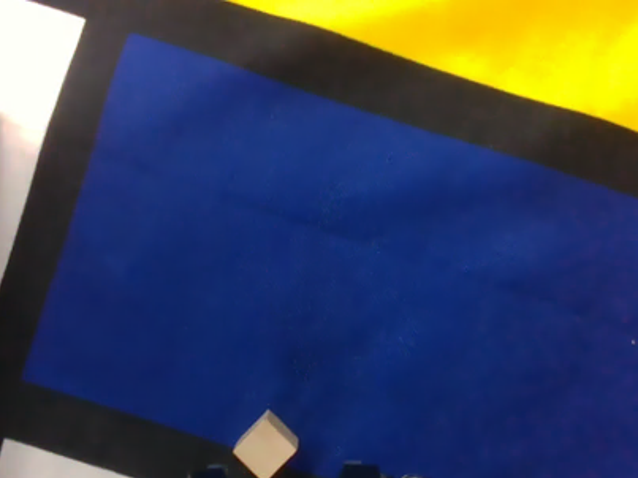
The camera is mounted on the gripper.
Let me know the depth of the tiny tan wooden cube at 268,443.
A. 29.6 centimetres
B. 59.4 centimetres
A.
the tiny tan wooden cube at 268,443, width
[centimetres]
2.3 centimetres
